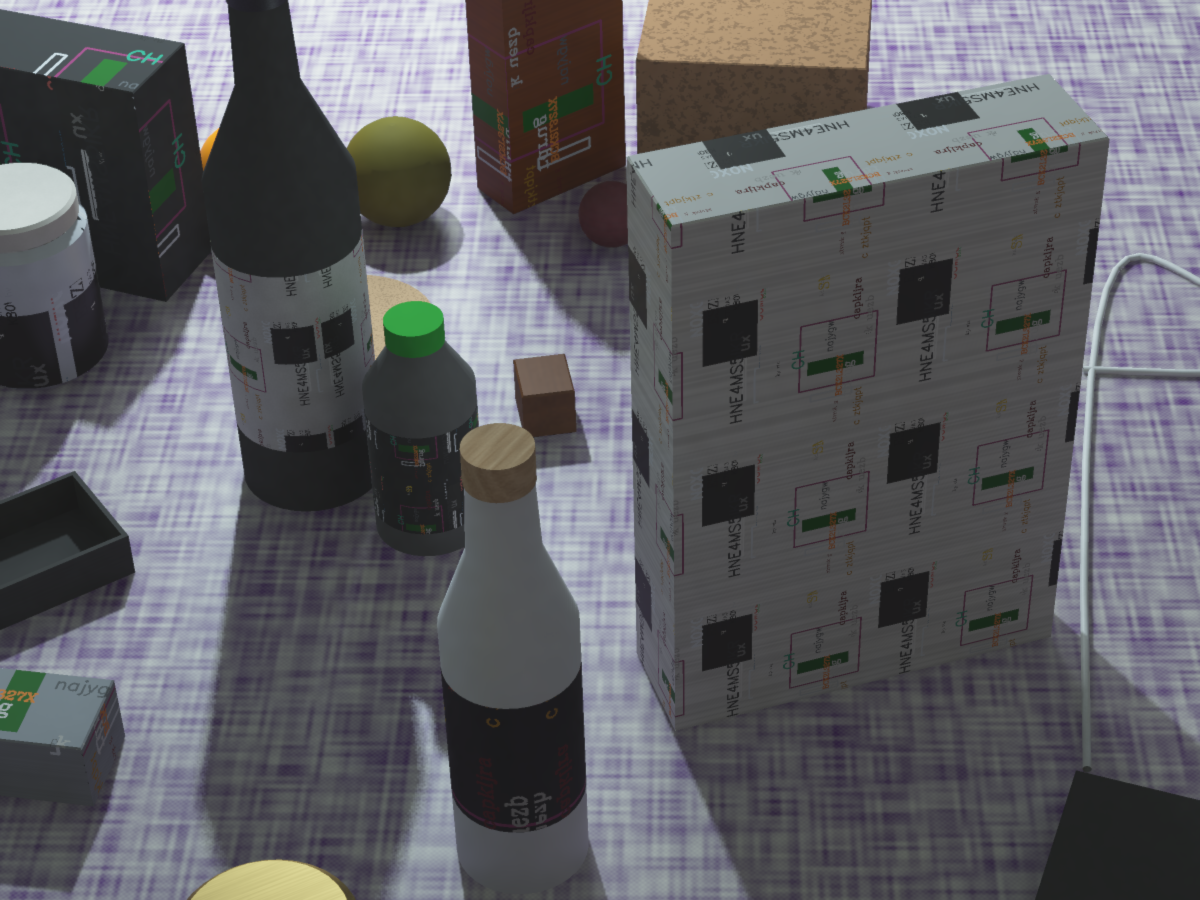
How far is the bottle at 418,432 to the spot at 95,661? 0.2 metres
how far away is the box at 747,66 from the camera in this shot 1.5 metres
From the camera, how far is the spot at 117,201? 1.5 metres
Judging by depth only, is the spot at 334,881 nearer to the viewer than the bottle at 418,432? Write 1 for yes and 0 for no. 1
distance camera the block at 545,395 1.4 metres
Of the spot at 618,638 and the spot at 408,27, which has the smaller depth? The spot at 618,638
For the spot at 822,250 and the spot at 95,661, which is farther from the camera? The spot at 95,661
